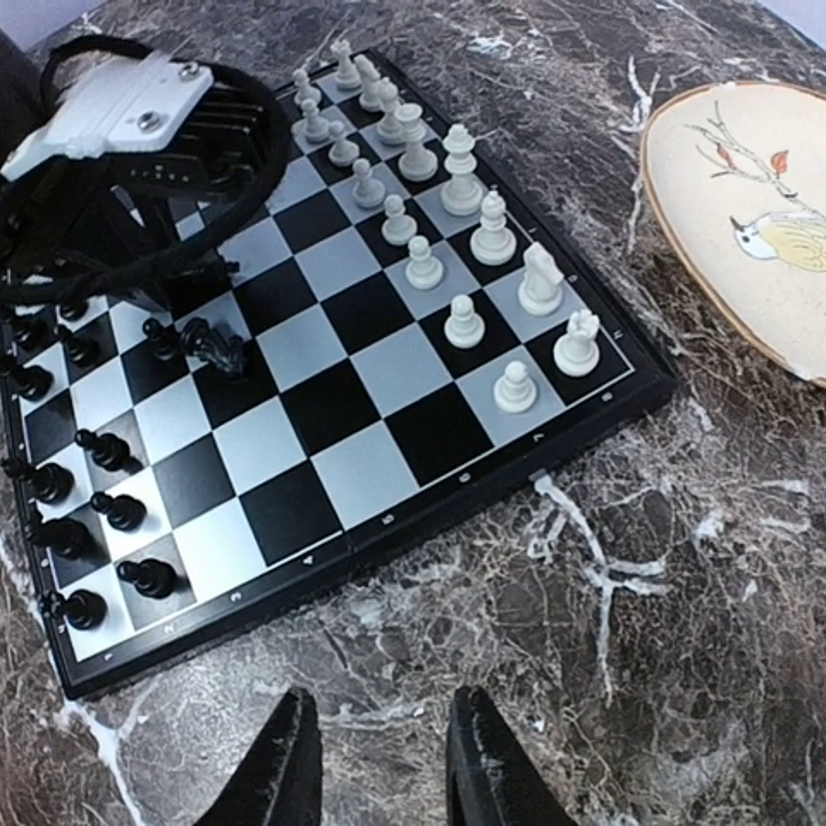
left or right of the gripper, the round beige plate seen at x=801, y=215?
Confirmed: right.

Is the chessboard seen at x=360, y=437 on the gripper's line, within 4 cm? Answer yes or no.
Yes.

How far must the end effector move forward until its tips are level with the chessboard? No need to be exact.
Approx. 14 cm.

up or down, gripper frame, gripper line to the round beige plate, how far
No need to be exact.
Roughly 8 cm up.

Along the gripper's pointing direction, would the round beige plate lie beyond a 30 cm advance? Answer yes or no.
No.

